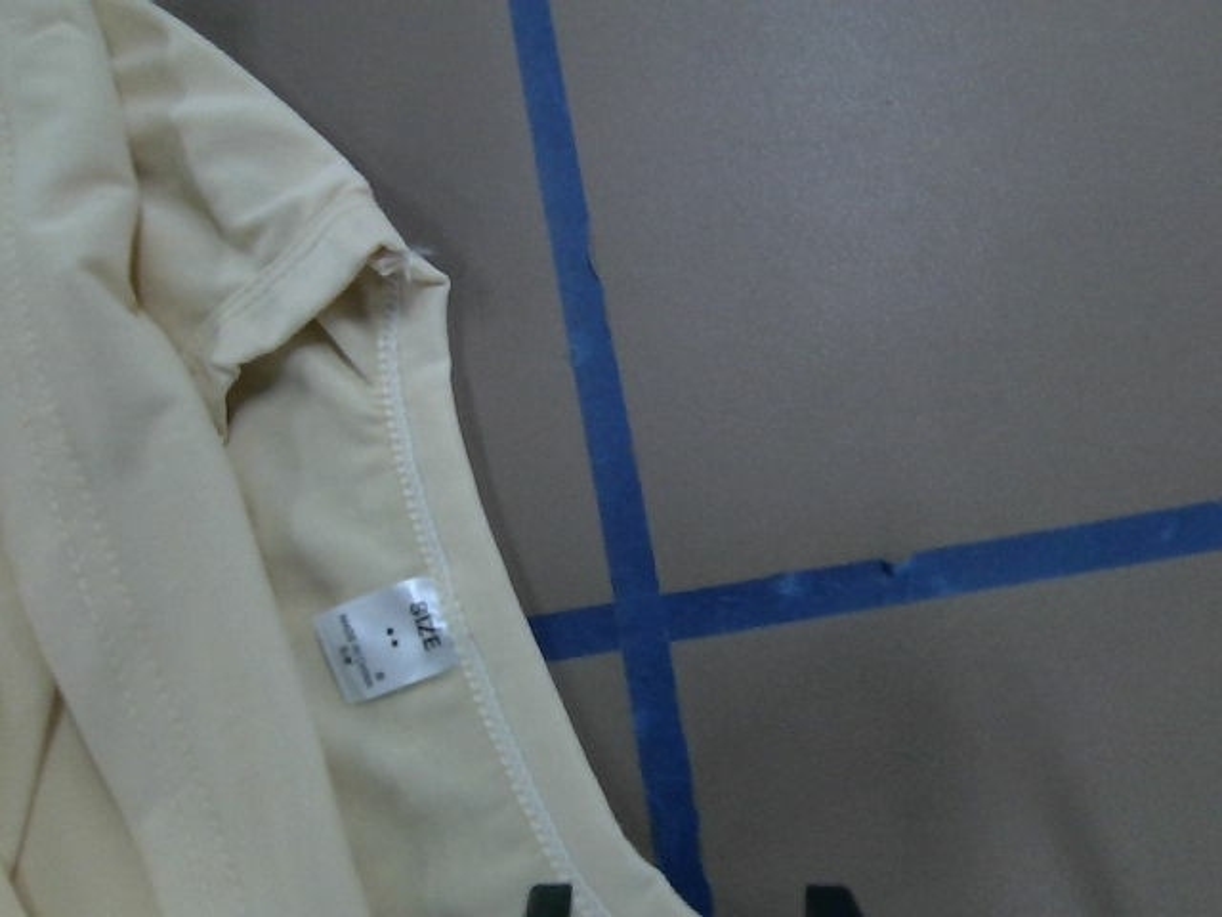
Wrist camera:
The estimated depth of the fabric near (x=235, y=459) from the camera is 0.20 metres.
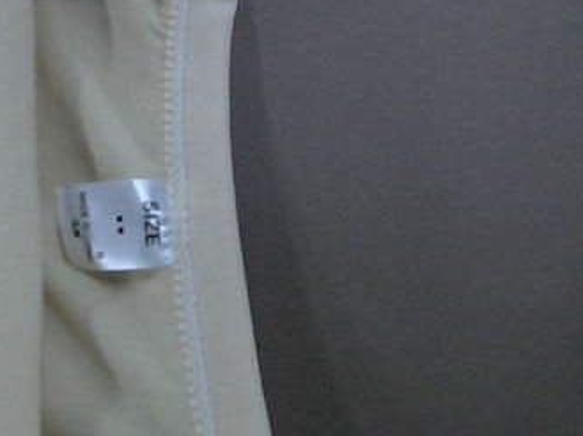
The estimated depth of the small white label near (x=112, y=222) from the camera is 0.19 metres.
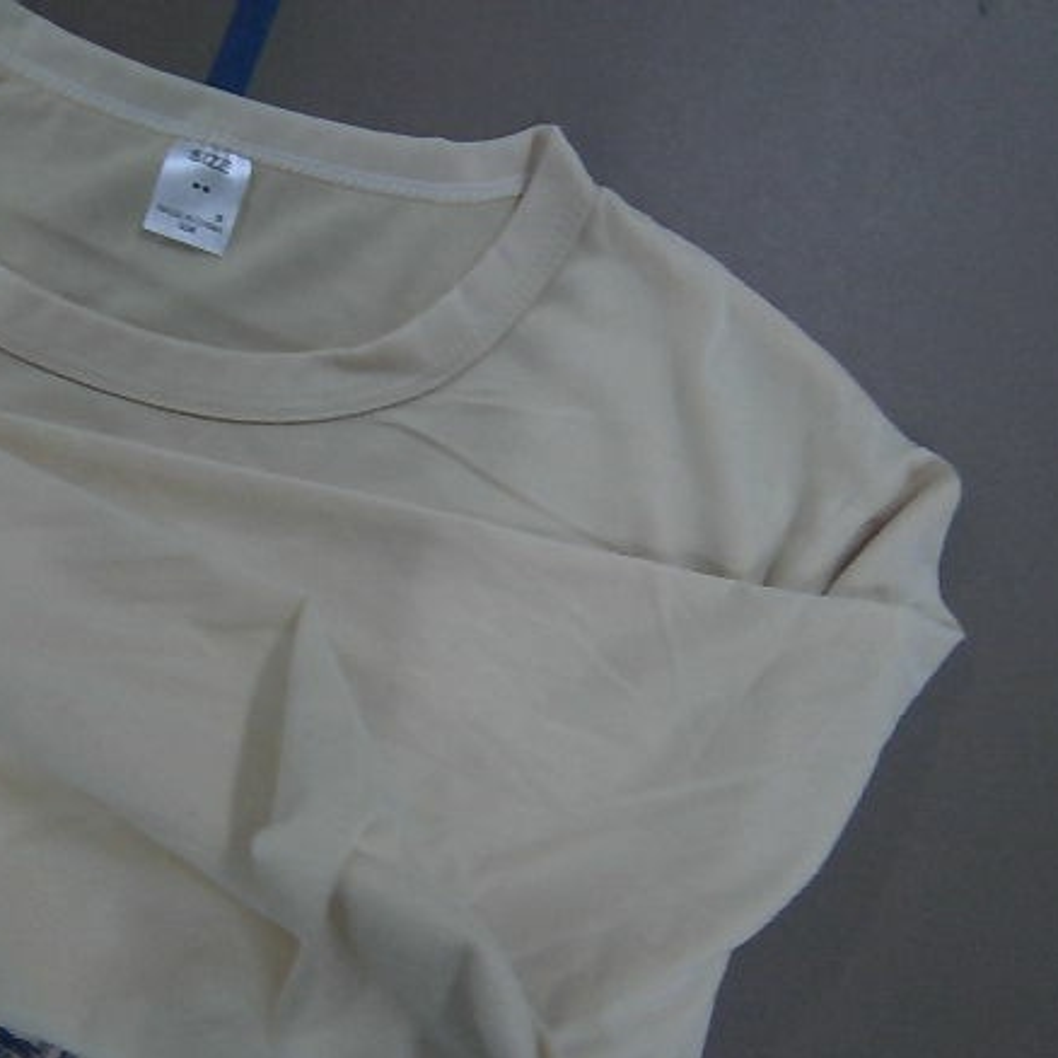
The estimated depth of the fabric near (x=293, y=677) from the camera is 0.27 metres.
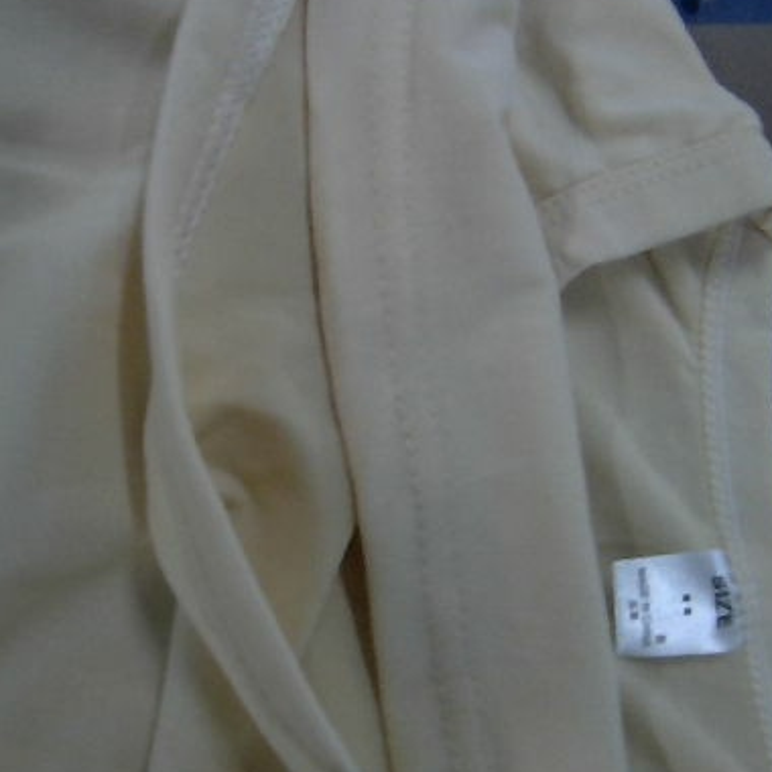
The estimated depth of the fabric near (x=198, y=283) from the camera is 0.19 metres.
